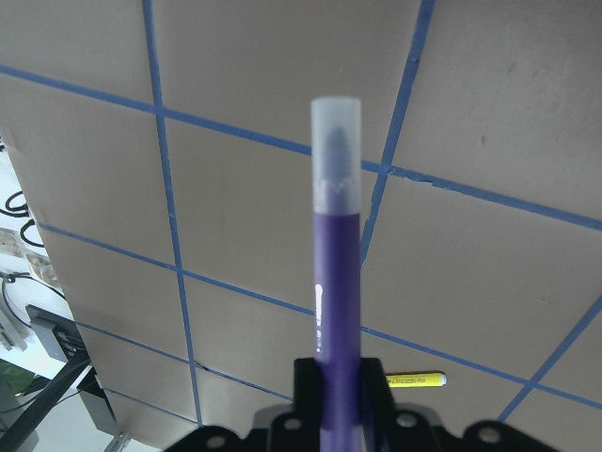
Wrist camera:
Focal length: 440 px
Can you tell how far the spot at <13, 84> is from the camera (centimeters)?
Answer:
approximately 49.3 centimeters
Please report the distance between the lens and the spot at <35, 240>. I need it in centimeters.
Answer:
approximately 72.9 centimeters
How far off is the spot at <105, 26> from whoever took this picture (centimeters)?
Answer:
approximately 41.2 centimeters
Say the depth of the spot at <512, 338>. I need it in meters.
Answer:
approximately 0.496 meters
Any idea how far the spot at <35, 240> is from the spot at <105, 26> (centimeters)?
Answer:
approximately 46.2 centimeters
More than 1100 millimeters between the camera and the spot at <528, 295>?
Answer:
no
